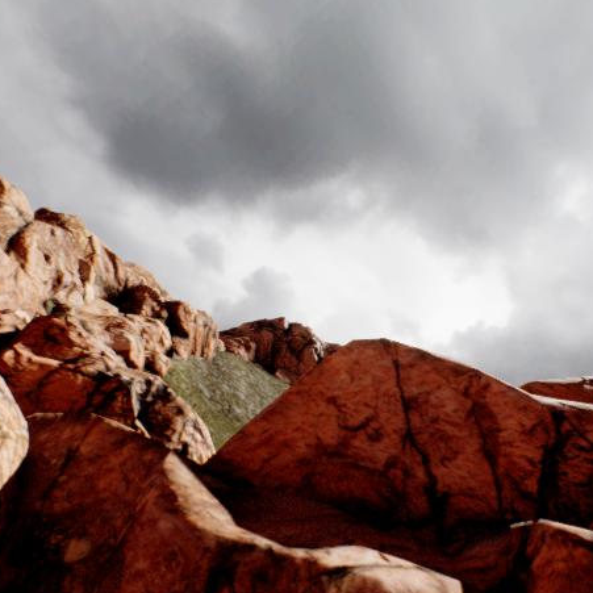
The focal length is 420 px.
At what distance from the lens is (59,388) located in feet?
64.0

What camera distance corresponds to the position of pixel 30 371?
1948 centimetres

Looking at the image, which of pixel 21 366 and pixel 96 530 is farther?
pixel 21 366

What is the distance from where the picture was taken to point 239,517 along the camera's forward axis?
40.4 ft

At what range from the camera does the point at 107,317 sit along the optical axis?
39.3 meters

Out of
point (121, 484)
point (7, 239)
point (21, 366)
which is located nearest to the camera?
point (121, 484)

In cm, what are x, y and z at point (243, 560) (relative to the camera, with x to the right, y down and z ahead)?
(-130, 661, 1017)

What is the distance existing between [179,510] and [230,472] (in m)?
8.20

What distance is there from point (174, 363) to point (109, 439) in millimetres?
30183

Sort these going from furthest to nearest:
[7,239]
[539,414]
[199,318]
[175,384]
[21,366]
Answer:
[199,318]
[175,384]
[7,239]
[21,366]
[539,414]

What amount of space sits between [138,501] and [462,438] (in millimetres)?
13964

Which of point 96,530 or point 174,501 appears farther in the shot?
point 96,530

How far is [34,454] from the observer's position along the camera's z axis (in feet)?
51.3

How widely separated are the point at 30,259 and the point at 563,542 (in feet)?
107

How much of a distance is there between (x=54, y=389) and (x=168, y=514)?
35.9ft

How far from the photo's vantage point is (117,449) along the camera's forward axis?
15668 mm

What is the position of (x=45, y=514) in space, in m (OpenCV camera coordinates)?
(-7.87, 6.95, 13.63)

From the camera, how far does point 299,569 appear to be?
957 cm

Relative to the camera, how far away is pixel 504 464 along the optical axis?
17129mm

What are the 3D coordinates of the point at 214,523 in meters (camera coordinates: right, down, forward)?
(-2.21, 6.26, 11.33)

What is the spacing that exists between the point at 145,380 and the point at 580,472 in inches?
803

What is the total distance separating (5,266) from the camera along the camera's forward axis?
27.8 m

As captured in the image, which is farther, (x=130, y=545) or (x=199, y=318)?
(x=199, y=318)
